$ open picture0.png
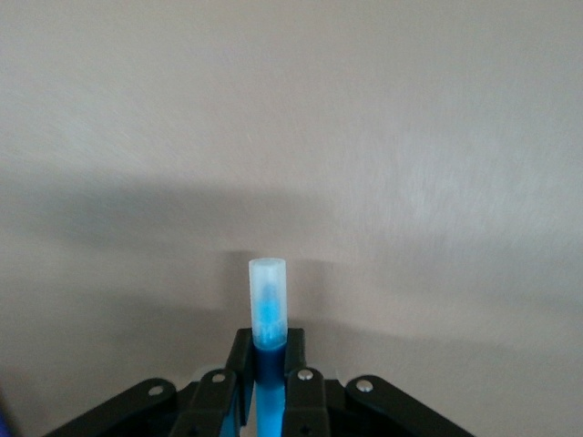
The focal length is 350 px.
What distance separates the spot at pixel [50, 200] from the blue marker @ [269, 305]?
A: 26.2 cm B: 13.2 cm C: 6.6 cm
B
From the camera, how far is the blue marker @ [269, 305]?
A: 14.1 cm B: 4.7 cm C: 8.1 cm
A
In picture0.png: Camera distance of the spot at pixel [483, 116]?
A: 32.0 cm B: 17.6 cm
B
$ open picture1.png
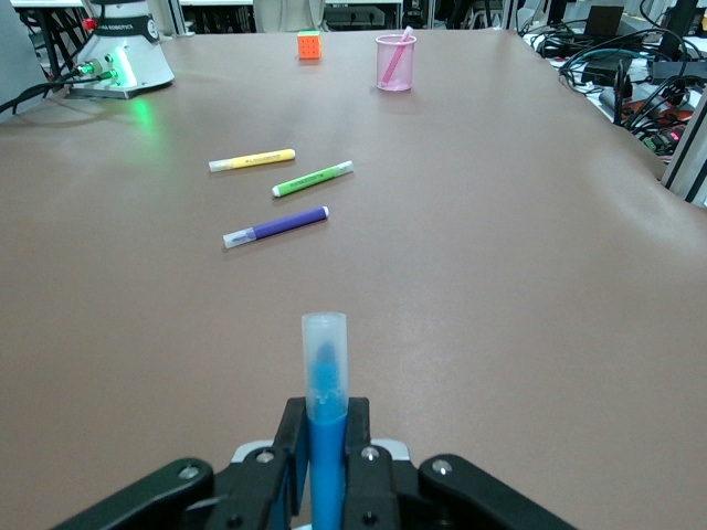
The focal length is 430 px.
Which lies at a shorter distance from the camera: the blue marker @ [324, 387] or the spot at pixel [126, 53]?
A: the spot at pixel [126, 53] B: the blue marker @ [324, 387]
B
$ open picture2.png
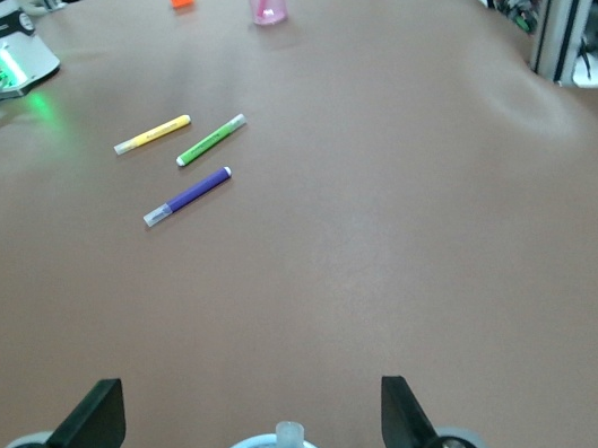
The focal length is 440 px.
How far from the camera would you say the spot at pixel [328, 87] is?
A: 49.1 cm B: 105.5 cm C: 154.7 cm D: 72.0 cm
D
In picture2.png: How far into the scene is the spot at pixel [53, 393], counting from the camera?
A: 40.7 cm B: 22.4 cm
A
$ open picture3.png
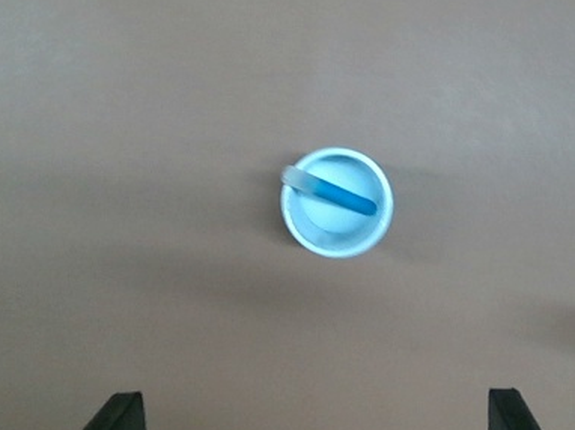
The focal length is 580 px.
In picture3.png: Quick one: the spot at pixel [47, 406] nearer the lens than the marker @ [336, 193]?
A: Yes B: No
B
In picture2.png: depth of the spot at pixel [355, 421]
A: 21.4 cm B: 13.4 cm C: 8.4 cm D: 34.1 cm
D
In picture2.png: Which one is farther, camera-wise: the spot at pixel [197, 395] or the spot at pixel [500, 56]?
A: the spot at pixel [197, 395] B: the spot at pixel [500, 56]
B
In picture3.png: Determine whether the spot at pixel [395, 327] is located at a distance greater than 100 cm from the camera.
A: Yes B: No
B
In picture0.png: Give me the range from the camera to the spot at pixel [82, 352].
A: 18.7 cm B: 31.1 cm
A
